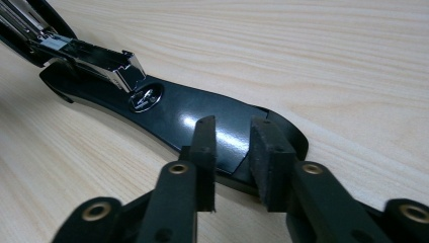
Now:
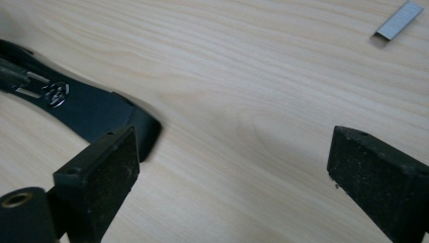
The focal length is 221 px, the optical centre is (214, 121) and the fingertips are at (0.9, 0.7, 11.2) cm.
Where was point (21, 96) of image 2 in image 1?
[93, 101]
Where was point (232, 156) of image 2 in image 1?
out of view
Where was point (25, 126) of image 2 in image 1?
[83, 140]
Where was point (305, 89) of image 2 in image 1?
out of view
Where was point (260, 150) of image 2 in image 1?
out of view
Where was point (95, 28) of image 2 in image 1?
[193, 43]
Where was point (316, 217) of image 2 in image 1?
out of view
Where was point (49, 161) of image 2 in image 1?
[106, 189]
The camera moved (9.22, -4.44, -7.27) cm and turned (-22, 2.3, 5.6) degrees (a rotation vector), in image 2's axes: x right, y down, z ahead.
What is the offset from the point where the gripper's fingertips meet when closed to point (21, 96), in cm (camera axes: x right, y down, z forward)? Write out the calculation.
Match in image 1: (93, 101)
Lens distortion: small
With the camera's turn undone = (93, 101) rotated by (22, -2.3, -5.6) degrees = (61, 21)
Shift in y = 21 - 96 = -75 px
Pixels from centre = 21 - 121 = -100 px
Depth = (focal length · move down - pixels from centre · move ahead) / shift = (221 · (-4.44) - (-100) · (-7.27)) / (-75) = (-981.24 - 727) / (-75) = -1708.24 / (-75) = 22.8 cm
Right of the camera ≈ -20.1 cm
Down from the camera ≈ -2.6 cm
Offset = (right, down, depth) - fingertips = (-20.1, -2.6, 22.8) - (0.9, 0.7, 11.2) = (-21.0, -3.3, 11.6) cm
Between the fingers? no
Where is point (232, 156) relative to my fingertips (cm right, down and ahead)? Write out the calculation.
Match in image 1: out of view, so can't triangulate
Depth by eye ≈ 17.8 cm
Right of the camera = (x - centre x) · depth / focal length = (232 - 214) · 17.8 / 221 = 1.4 cm
Down from the camera = (y - centre y) · depth / focal length = (156 - 121) · 17.8 / 221 = 2.8 cm
Offset = (right, down, depth) - fingertips = (1.4, 2.8, 17.8) - (0.9, 0.7, 11.2) = (0.5, 2.1, 6.6) cm
Between the fingers? no
